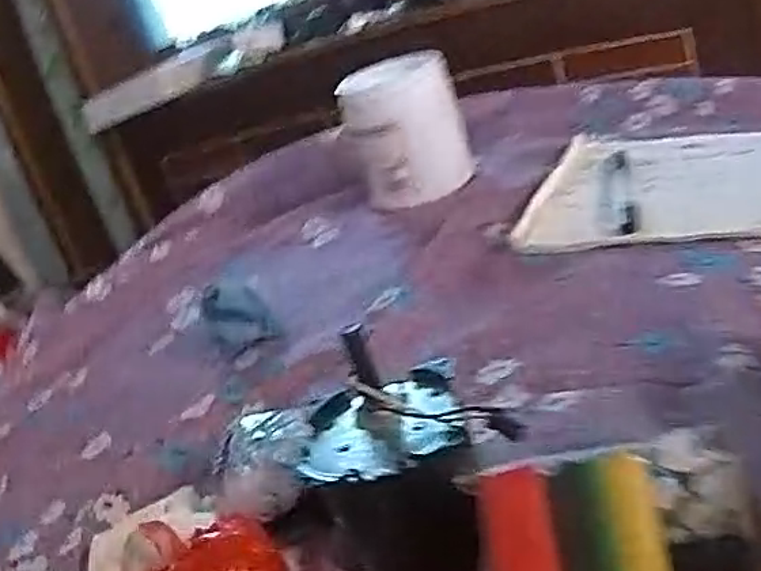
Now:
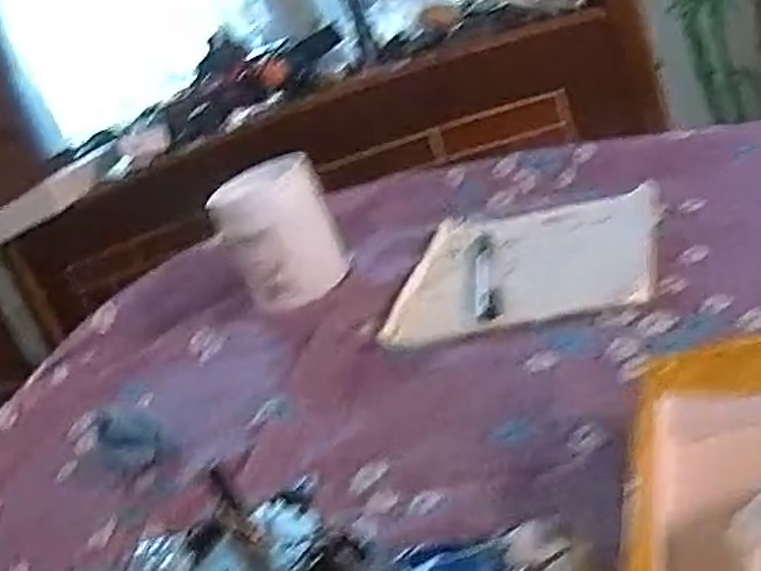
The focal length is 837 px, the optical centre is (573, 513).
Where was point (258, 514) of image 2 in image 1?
[391, 390]
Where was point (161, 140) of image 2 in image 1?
[275, 39]
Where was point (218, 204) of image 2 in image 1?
[345, 93]
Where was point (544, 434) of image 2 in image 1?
[687, 348]
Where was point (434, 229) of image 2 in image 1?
[567, 141]
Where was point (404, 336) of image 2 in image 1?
[536, 240]
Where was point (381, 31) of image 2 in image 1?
out of view
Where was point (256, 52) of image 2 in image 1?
out of view
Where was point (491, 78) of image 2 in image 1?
[620, 9]
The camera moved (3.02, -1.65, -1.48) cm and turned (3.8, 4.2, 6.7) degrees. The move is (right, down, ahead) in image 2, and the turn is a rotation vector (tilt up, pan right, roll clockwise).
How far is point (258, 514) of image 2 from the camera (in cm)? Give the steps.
Match in image 1: (391, 390)
Lens distortion: too large to triangulate
Depth ≈ 30.7 cm
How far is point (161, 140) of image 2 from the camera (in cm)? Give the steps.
Match in image 1: (275, 39)
Lens distortion: too large to triangulate
Depth ≈ 120.6 cm
